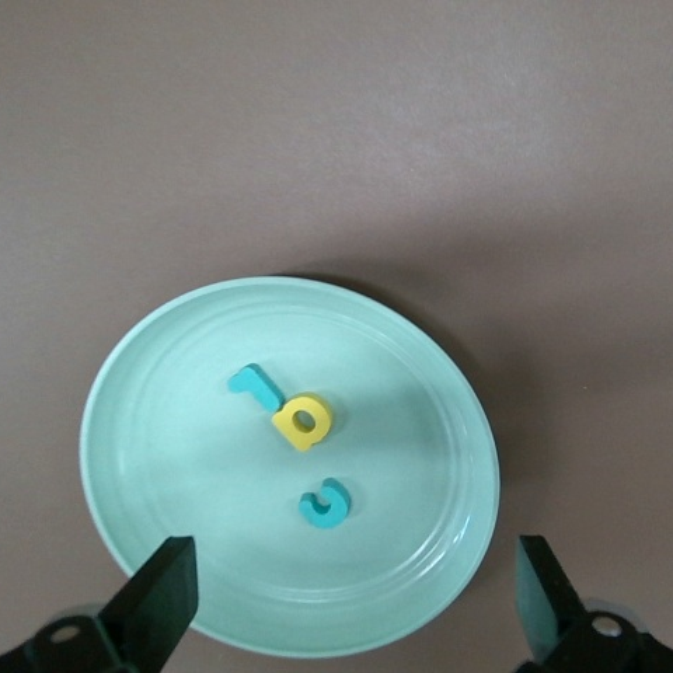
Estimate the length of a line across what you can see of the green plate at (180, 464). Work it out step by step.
True size: about 19.7 cm
Edge pixels: (128, 333), (454, 599)
Size in the image = sqrt((454 - 128)^2 + (599 - 333)^2) = 421 px
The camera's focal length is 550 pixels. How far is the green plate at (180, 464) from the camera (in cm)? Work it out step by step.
Depth = focal length * true size / size in the image = 550 * 19.7 / 421 = 25.7 cm
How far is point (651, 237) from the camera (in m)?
0.237
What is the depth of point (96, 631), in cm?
10.4
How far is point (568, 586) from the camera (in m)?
0.121
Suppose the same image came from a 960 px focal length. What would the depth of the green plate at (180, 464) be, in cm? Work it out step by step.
Depth = focal length * true size / size in the image = 960 * 19.7 / 421 = 44.9 cm
